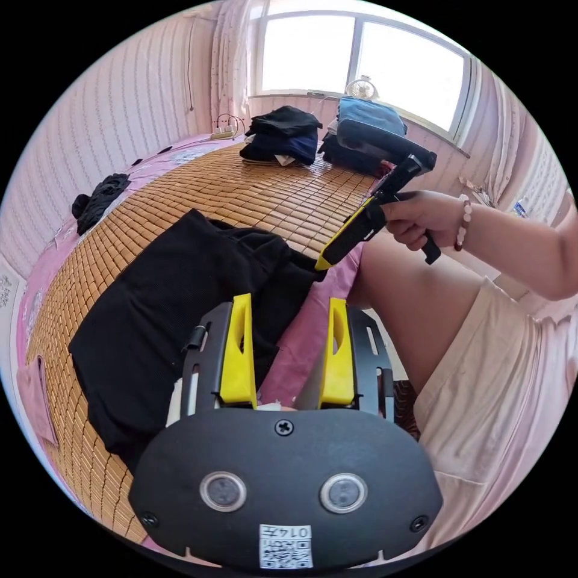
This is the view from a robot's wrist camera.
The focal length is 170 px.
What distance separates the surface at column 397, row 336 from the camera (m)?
0.236 m
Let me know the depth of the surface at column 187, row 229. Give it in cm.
26.7 cm
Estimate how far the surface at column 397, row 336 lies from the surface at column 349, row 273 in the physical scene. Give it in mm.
147 mm
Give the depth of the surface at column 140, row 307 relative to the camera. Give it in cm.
19.7 cm
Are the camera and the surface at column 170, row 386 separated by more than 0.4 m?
no
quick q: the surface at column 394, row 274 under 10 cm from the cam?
no
